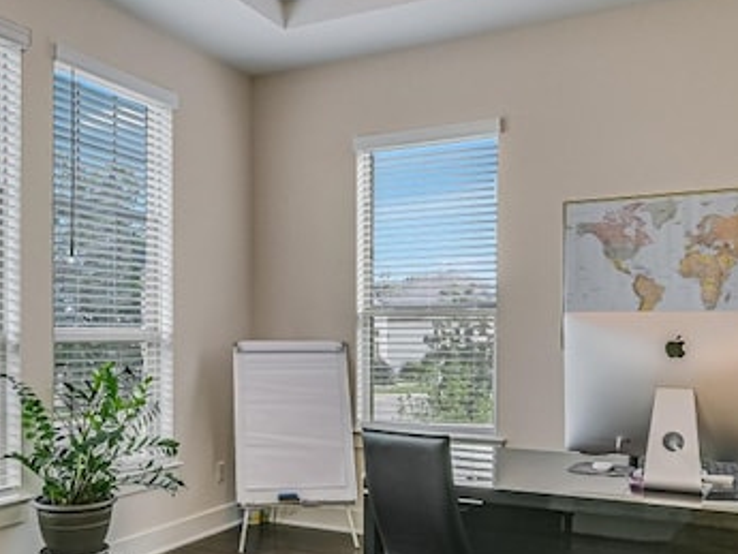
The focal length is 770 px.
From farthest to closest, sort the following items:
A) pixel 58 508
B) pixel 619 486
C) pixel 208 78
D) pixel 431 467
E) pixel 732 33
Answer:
1. pixel 208 78
2. pixel 732 33
3. pixel 58 508
4. pixel 619 486
5. pixel 431 467

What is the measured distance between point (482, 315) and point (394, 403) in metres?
0.78

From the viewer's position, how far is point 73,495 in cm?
334

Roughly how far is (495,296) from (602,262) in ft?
2.03

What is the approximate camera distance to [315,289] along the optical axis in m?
4.97

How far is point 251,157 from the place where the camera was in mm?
5209

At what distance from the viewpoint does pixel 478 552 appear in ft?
8.39

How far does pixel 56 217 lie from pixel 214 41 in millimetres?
1520

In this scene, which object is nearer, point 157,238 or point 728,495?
point 728,495

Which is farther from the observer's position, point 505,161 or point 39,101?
point 505,161

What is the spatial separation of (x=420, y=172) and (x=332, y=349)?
1.20 m

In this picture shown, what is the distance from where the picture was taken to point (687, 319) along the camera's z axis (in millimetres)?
2273

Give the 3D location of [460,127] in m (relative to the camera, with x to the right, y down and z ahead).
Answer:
(0.52, -0.86, 4.56)

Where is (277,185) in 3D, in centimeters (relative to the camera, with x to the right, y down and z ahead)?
(-61, -60, 512)

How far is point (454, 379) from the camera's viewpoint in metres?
4.57

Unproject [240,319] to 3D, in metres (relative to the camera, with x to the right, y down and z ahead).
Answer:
(-0.85, 0.29, 5.05)

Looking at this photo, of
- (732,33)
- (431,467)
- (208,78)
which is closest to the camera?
(431,467)

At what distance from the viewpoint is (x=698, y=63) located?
4058mm

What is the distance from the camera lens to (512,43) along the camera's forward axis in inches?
177

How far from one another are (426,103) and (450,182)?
1.62 ft

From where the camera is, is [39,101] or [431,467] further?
[39,101]

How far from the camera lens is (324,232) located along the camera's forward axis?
16.3 ft

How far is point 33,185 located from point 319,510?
2632 mm
